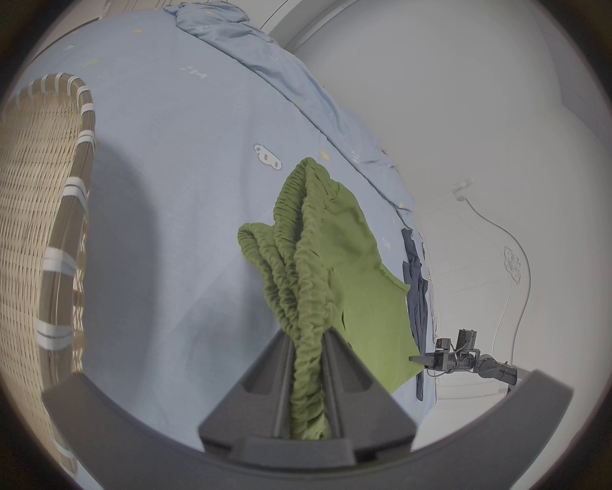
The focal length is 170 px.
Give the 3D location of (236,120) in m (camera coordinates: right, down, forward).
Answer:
(-0.106, -0.189, 0.201)

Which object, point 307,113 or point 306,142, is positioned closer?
point 306,142

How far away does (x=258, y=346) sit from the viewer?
0.449ft

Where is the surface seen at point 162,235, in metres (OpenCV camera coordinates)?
(-0.119, -0.008, 0.108)

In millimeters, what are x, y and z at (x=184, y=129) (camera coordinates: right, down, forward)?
(-143, -135, 140)

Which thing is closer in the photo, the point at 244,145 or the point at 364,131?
the point at 244,145

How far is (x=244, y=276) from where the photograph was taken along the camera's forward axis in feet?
0.498

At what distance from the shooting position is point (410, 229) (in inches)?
30.67

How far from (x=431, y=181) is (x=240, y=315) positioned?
5.689 feet

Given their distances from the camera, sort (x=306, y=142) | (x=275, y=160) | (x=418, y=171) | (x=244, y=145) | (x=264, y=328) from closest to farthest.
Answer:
(x=264, y=328)
(x=244, y=145)
(x=275, y=160)
(x=306, y=142)
(x=418, y=171)

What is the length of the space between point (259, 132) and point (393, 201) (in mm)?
637

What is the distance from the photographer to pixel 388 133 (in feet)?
3.993

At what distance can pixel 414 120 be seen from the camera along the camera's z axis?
1.041m

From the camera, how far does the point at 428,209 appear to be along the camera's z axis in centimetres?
109.3

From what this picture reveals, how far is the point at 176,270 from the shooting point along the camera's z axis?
110mm

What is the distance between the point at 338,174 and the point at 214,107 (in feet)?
0.982

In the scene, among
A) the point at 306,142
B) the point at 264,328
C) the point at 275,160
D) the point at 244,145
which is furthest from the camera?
the point at 306,142

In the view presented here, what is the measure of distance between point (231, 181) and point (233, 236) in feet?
0.220

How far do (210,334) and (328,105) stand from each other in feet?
2.012

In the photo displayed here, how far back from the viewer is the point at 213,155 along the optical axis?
0.532 feet

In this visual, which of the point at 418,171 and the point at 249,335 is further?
the point at 418,171

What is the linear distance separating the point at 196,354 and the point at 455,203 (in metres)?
1.494

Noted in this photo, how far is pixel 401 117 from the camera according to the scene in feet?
3.476
